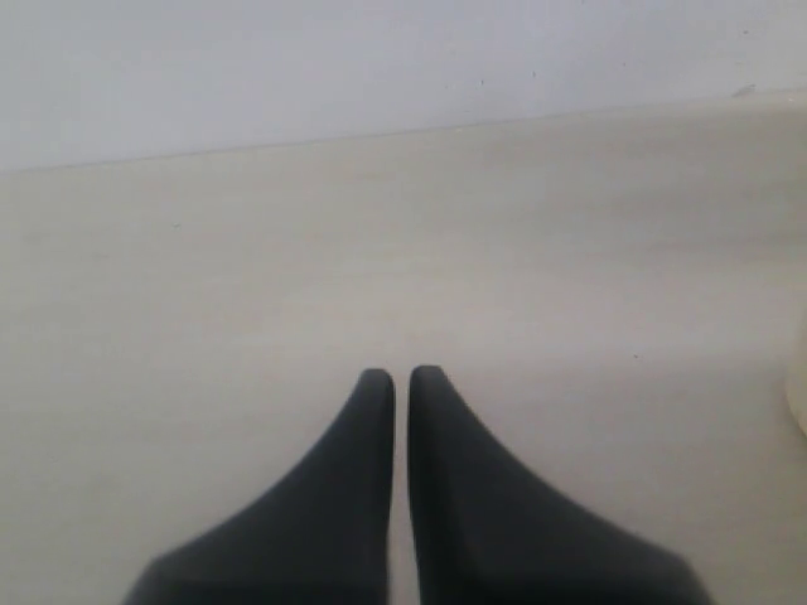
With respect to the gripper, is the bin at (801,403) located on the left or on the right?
right
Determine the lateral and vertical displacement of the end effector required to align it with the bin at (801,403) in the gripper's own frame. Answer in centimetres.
right by 19.8 and down by 9.8
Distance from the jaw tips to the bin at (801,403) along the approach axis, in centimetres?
17.0
